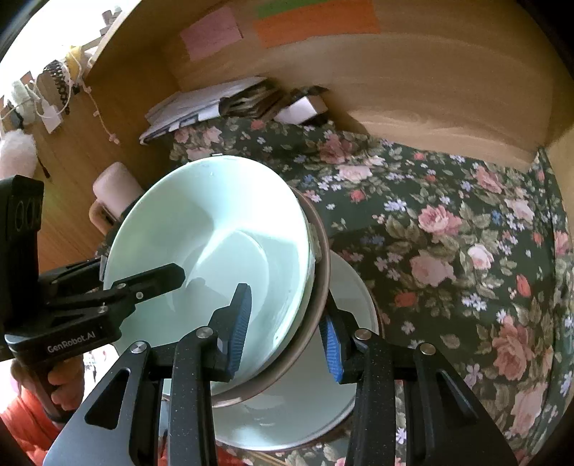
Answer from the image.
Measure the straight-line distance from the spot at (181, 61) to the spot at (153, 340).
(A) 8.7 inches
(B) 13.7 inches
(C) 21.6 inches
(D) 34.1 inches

(C)

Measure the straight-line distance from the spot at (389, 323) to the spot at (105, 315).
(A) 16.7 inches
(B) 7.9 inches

(B)

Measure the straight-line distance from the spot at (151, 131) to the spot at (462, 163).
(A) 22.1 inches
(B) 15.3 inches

(A)

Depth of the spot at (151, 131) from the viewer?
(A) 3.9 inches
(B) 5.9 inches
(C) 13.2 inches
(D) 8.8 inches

(C)

